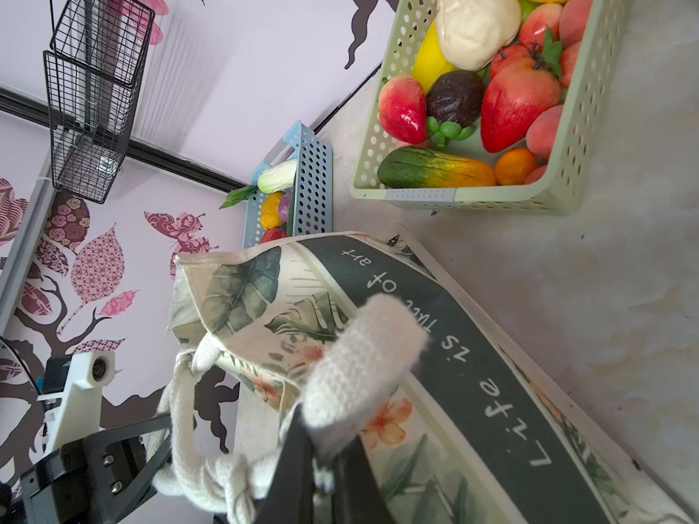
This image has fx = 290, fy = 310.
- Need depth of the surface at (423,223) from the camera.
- Approximately 0.366 metres.
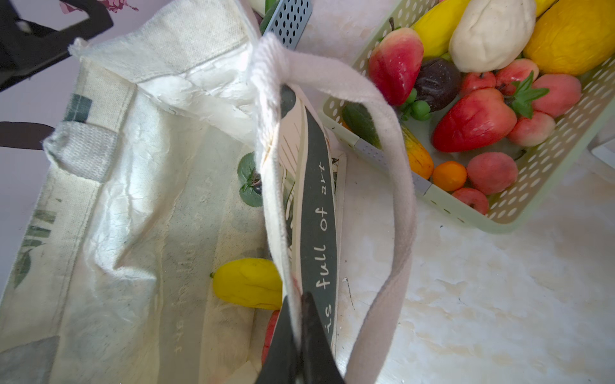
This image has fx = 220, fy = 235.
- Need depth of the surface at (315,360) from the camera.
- Approximately 0.060 metres.
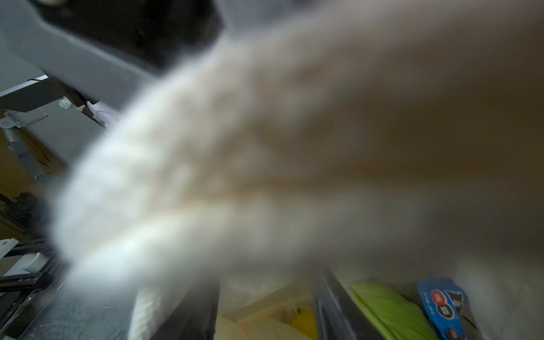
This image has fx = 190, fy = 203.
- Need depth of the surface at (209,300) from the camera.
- Approximately 0.079 metres.
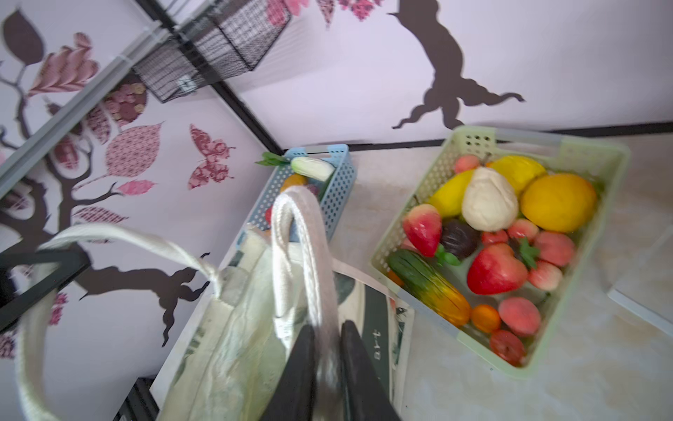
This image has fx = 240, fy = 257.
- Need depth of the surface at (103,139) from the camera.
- Approximately 0.535 metres.
